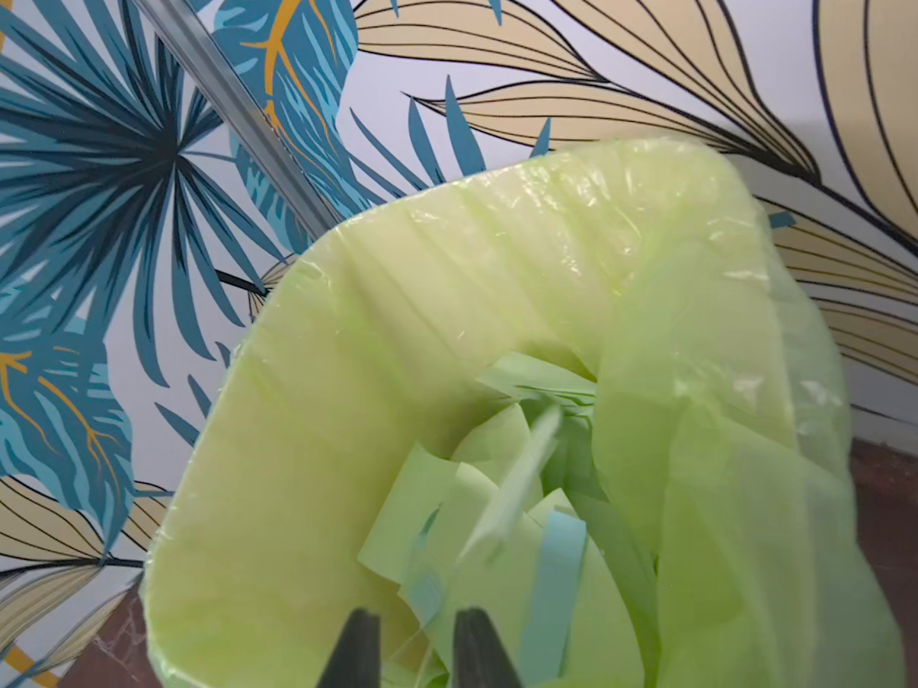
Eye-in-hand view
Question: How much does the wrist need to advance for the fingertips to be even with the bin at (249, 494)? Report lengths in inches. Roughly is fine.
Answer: 4 in

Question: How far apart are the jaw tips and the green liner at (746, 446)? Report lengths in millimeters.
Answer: 81 mm

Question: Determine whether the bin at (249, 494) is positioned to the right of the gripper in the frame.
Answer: no

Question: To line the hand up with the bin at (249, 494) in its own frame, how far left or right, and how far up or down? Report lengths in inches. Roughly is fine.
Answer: left: 3 in, down: 3 in

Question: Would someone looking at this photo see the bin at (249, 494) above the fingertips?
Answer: yes

